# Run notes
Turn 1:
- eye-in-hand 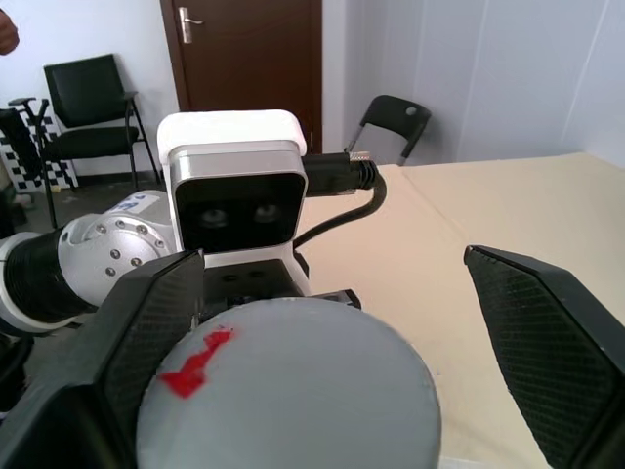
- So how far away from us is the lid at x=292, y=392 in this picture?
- Approximately 6.6 cm
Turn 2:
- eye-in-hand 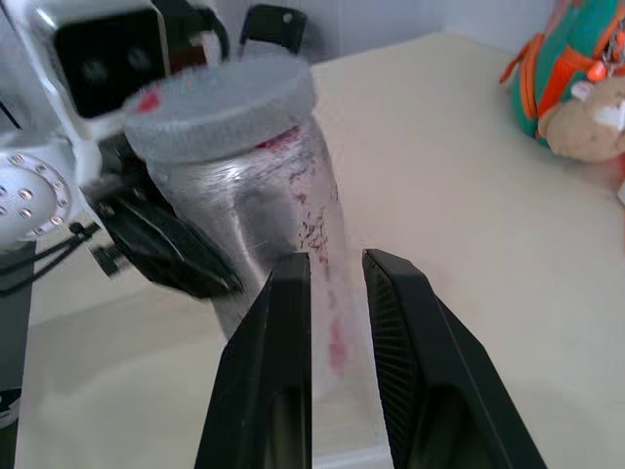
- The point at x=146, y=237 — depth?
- Approximately 11.8 cm
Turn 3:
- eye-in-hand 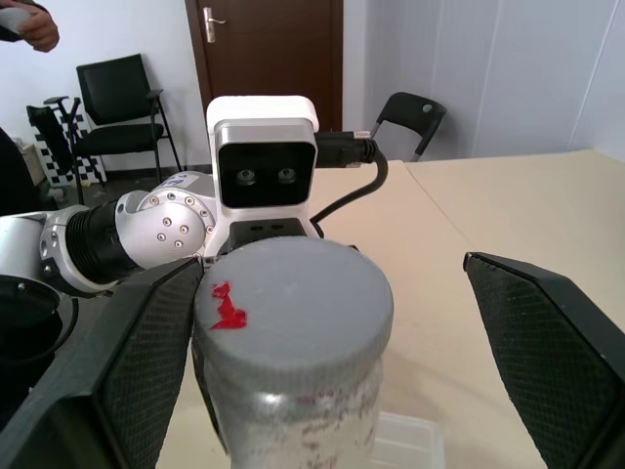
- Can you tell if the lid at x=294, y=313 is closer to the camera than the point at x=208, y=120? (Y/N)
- Y
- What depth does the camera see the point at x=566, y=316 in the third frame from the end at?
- Approximately 6.4 cm
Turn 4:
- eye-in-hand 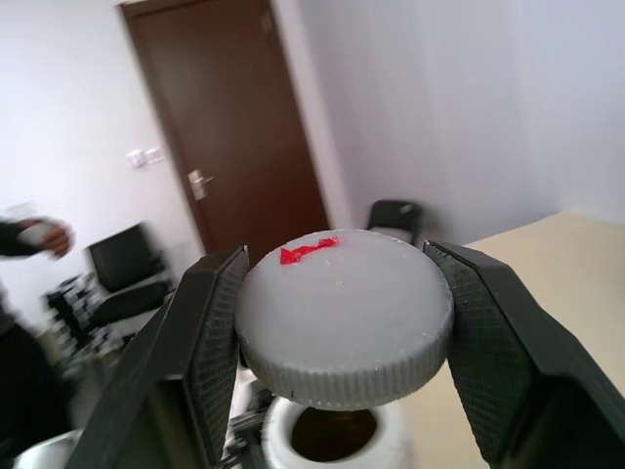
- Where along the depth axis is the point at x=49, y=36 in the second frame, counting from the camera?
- Approximately 12.8 cm
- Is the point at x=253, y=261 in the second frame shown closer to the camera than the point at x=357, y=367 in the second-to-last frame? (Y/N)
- N
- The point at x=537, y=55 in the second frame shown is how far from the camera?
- Approximately 43.1 cm
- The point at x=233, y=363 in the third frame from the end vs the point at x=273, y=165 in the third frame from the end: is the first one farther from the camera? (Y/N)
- N
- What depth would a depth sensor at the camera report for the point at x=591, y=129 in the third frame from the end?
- Approximately 35.3 cm
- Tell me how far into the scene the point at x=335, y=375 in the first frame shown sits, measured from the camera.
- Approximately 6.8 cm
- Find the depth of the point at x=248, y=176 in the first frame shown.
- Approximately 12.1 cm
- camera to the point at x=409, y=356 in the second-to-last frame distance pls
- Approximately 33.0 cm
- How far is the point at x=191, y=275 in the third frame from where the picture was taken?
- Approximately 8.7 cm
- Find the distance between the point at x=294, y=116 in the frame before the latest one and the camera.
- Approximately 16.2 cm
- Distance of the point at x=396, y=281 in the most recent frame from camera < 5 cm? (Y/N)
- N
